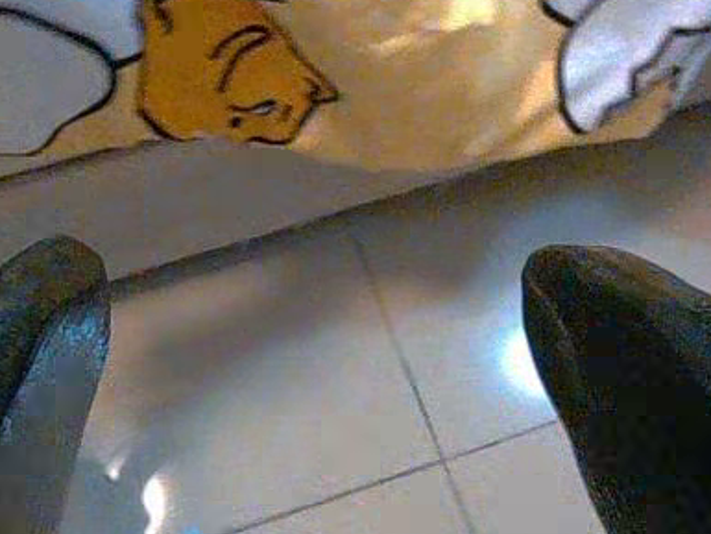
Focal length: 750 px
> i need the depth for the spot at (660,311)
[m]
0.081
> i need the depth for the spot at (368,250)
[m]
0.786
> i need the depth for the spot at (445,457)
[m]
0.732
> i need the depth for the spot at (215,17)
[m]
0.368
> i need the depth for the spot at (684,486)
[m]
0.077
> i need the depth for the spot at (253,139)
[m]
0.471
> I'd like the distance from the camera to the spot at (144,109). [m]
0.412
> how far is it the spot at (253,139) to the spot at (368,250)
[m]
0.331
